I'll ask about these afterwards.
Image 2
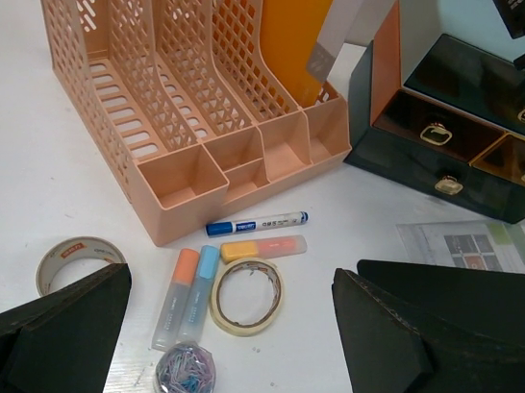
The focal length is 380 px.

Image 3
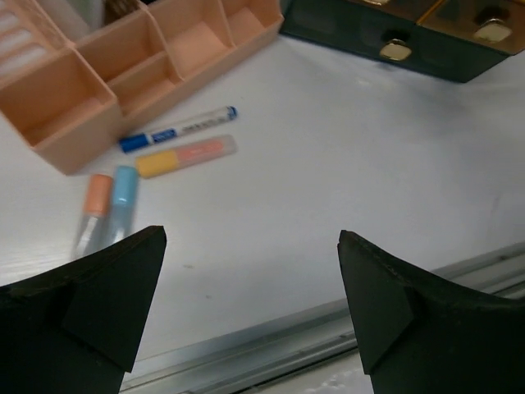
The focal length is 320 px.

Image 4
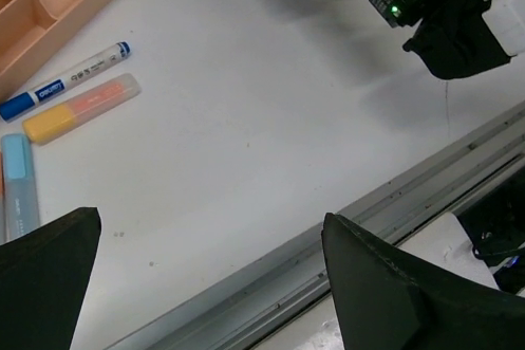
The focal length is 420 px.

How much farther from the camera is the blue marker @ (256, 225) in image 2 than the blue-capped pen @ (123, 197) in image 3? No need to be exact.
15 cm

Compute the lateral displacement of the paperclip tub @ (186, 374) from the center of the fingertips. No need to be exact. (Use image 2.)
5 cm left

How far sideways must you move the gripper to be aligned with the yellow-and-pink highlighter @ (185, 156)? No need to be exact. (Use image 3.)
8 cm left

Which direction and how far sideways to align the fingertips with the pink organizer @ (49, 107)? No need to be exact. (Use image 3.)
22 cm left

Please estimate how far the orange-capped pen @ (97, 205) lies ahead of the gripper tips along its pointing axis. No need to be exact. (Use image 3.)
12 cm

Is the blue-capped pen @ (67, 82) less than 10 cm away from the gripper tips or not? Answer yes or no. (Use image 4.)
no

